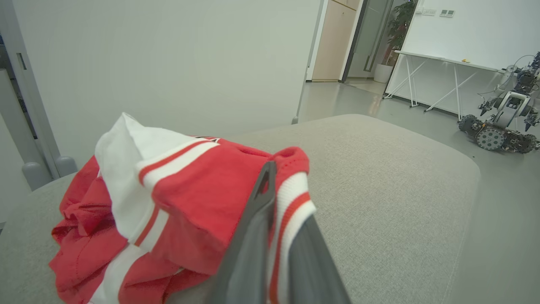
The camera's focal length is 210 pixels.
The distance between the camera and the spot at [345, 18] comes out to 127 inches.
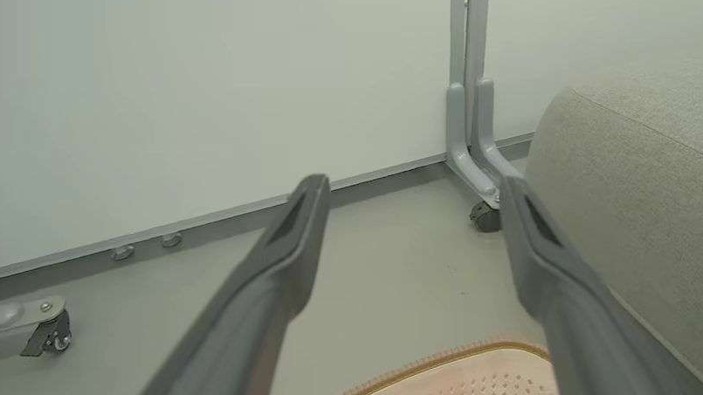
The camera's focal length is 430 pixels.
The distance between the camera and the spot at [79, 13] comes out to 23 inches.
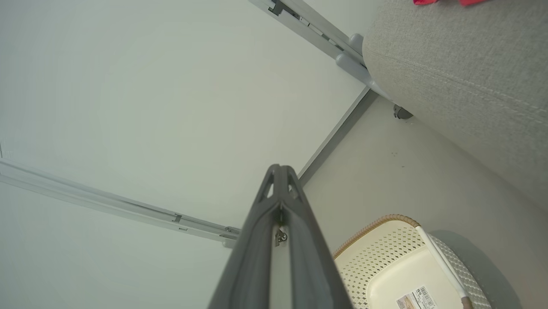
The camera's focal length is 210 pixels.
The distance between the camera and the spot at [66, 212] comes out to 30 inches.
